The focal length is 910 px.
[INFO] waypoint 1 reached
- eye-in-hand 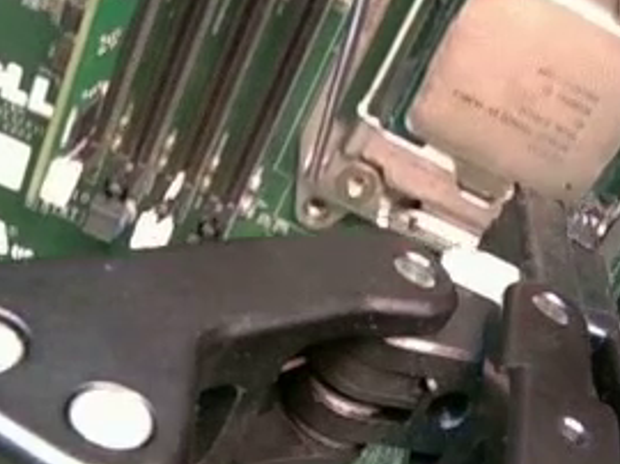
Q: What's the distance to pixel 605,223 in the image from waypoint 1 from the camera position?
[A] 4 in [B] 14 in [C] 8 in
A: [C] 8 in
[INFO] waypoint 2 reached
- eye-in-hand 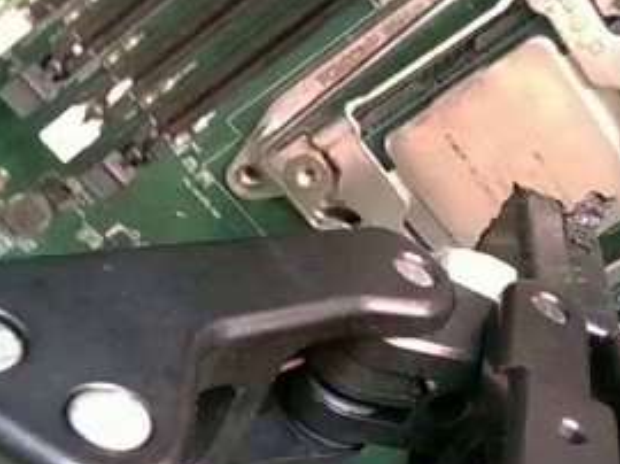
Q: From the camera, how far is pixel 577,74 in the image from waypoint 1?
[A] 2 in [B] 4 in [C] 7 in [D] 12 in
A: [C] 7 in
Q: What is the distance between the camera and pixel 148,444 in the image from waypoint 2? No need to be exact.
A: 3 in
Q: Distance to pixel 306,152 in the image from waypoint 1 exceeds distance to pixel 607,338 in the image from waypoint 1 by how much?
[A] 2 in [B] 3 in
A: [B] 3 in
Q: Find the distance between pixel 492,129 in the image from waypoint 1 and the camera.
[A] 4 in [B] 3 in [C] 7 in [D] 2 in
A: [C] 7 in
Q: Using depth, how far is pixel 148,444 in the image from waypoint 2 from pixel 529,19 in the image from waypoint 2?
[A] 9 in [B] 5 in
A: [B] 5 in
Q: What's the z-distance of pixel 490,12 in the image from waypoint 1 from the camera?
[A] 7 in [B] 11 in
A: [A] 7 in
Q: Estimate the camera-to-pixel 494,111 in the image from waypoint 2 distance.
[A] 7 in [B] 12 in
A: [A] 7 in
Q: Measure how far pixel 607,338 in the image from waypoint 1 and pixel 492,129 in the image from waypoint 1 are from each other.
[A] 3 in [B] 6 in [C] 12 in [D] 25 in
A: [A] 3 in
